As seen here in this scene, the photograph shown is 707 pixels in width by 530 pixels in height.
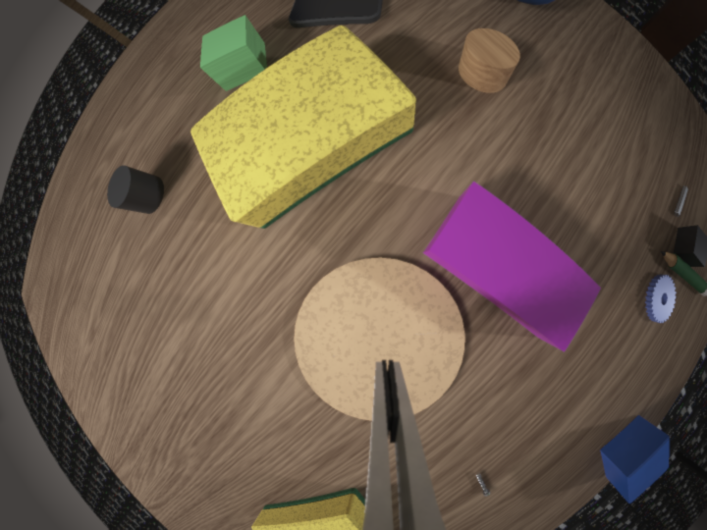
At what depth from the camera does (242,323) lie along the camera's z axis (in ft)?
0.58

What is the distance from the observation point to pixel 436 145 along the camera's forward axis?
15.6 centimetres

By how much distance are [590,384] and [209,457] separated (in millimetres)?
299

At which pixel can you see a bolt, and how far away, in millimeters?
(485,490), 147 millimeters

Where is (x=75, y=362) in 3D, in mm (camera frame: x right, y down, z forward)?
(-334, 117, 216)

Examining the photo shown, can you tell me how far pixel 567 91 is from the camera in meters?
0.14

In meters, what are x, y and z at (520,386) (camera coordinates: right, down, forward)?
(0.105, 0.076, 0.149)

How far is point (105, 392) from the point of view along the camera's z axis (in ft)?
0.68

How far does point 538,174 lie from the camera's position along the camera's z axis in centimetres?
14.6

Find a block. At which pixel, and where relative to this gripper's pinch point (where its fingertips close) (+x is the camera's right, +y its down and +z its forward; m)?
(514,266), offset (0.061, -0.043, 0.009)

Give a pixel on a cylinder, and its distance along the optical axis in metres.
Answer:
(488, 60), 0.123 metres

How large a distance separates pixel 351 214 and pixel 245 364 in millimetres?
119

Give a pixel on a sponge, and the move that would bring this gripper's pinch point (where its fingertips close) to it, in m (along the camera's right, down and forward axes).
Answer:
(301, 127), offset (-0.038, -0.111, 0.019)

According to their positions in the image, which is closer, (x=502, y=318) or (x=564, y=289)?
(x=564, y=289)

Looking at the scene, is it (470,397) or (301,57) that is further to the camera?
(470,397)

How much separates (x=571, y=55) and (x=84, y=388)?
23.09 inches

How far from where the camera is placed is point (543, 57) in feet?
0.46

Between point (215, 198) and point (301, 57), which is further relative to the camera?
point (215, 198)

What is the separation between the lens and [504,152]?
0.15 metres

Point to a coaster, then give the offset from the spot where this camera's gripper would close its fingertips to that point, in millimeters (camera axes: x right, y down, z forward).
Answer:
[377, 328], offset (0, -8, 48)

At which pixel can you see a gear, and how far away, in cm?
(667, 300), 12.1 cm

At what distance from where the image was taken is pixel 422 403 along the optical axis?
0.506 feet

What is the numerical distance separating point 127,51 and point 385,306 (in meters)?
0.41
